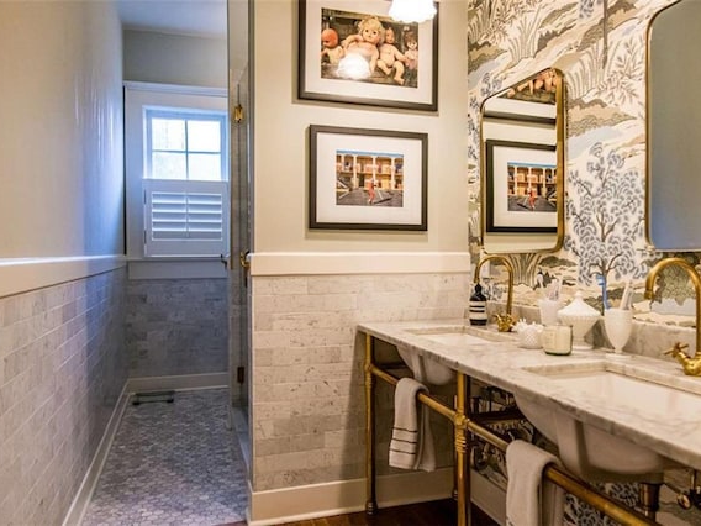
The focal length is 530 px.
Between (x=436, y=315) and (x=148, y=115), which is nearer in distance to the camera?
(x=436, y=315)

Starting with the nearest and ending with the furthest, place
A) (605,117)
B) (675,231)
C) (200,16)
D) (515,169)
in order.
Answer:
(675,231)
(605,117)
(515,169)
(200,16)

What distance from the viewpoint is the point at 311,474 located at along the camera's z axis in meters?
2.30

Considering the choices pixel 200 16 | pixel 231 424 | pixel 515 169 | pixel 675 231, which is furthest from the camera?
pixel 200 16

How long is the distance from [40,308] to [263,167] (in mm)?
977

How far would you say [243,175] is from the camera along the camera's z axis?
11.5 ft

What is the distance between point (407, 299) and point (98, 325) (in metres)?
1.69

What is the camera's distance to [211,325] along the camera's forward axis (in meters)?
4.52

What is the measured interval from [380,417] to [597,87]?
5.26ft

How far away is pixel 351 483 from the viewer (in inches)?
92.1

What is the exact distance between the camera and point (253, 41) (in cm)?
221

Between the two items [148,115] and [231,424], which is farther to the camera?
[148,115]

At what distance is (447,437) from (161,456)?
163cm

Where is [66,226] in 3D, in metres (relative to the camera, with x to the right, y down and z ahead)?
(-1.12, -0.14, 2.09)

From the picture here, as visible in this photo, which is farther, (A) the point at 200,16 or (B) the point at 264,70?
(A) the point at 200,16

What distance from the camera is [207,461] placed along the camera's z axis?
292 centimetres

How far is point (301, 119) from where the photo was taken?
2.26 metres

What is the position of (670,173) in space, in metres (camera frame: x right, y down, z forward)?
(0.88, -0.25, 1.44)

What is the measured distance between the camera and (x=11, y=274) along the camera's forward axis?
1409 millimetres

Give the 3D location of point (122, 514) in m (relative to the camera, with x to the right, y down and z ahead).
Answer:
(-1.00, 1.11, 2.34)

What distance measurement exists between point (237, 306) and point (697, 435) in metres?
3.00

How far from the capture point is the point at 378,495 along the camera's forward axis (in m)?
2.39

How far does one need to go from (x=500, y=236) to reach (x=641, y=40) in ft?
3.02
